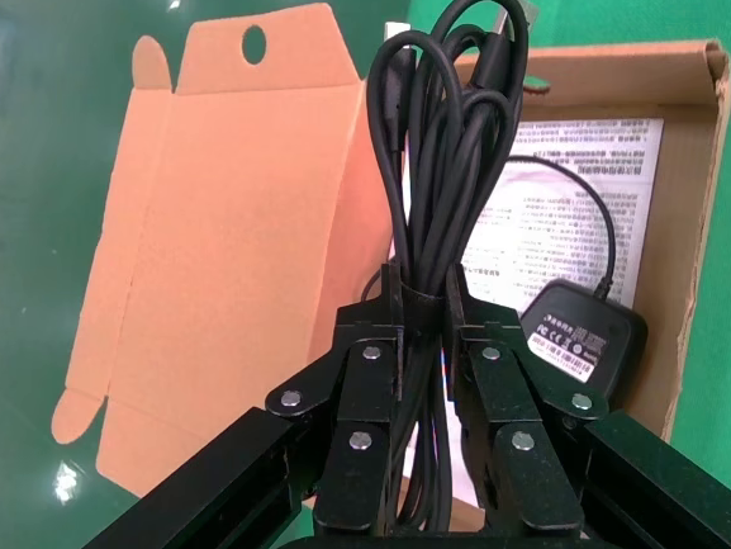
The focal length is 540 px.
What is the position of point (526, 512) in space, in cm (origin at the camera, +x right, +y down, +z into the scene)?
(2.3, 3.4, 7.8)

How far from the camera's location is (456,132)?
13.8 cm

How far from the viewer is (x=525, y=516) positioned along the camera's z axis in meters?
0.077

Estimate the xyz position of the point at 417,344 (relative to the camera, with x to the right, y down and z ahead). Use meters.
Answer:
(0.015, 0.019, 0.151)

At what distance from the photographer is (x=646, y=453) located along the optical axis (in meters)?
0.092

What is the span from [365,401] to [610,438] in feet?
0.144

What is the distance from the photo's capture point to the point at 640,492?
3.52 inches

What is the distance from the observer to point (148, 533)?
79 millimetres

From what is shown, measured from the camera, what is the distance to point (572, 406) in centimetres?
10.4

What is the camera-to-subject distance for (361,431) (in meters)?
0.094

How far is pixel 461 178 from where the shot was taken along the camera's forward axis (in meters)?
0.141
